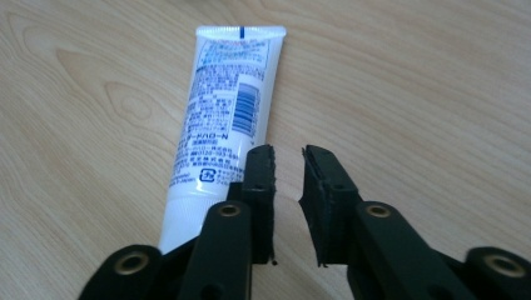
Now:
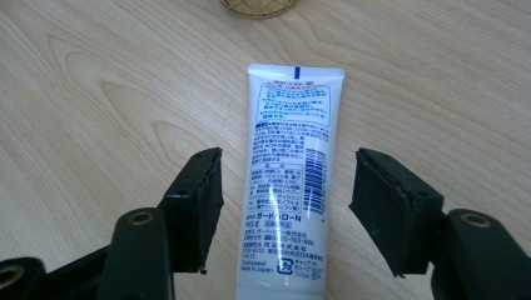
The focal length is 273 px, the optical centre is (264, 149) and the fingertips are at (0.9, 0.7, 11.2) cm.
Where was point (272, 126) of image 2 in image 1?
[210, 68]
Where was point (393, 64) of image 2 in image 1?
[333, 25]
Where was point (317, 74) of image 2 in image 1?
[261, 33]
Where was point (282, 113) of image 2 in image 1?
[221, 59]
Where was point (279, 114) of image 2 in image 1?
[218, 59]
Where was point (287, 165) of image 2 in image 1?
[219, 95]
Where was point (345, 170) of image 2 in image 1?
[286, 115]
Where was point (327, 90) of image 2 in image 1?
[267, 42]
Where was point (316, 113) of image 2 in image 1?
[253, 57]
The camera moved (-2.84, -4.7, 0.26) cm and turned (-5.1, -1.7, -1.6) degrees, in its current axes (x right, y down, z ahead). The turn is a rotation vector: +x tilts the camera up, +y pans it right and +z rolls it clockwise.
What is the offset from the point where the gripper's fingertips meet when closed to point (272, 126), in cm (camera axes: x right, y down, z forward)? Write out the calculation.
In image 1: (210, 68)
Lens distortion: small
Corrected for the turn = (210, 68) rotated by (5.1, 1.7, 1.6) degrees = (219, 40)
Disparity in y = 40 - 126 = -86 px
Pixels from centre = 40 - 149 = -109 px
Depth = (focal length * move down - pixels from centre * move ahead) / disparity = (273 * (-4.7) - (-109) * 0.26) / (-86) = (-1283.1 - (-28.34)) / (-86) = -1254.76 / (-86) = 14.6 cm
Right of the camera = (x - centre x) * depth / focal length = (272 - 264) * 14.6 / 273 = 0.4 cm
Down from the camera = (y - centre y) * depth / focal length = (126 - 149) * 14.6 / 273 = -1.2 cm
Offset = (right, down, depth) - fingertips = (0.4, -1.2, 14.6) - (0.9, 0.7, 11.2) = (-0.5, -1.9, 3.4) cm
Between the fingers? no
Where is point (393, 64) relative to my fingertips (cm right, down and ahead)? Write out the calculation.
In image 1: (333, 25)
Lens distortion: small
Corrected for the turn = (333, 25) rotated by (5.1, 1.7, 1.6) degrees = (349, -5)
Disparity in y = -5 - 64 = -69 px
Pixels from centre = -5 - 149 = -154 px
Depth = (focal length * move down - pixels from centre * move ahead) / disparity = (273 * (-4.7) - (-154) * 0.26) / (-69) = (-1283.1 - (-40.04)) / (-69) = -1243.06 / (-69) = 18.0 cm
Right of the camera = (x - centre x) * depth / focal length = (393 - 264) * 18.0 / 273 = 8.5 cm
Down from the camera = (y - centre y) * depth / focal length = (64 - 149) * 18.0 / 273 = -5.6 cm
Offset = (right, down, depth) - fingertips = (8.5, -5.6, 18.0) - (0.9, 0.7, 11.2) = (7.6, -6.3, 6.8) cm
Between the fingers? no
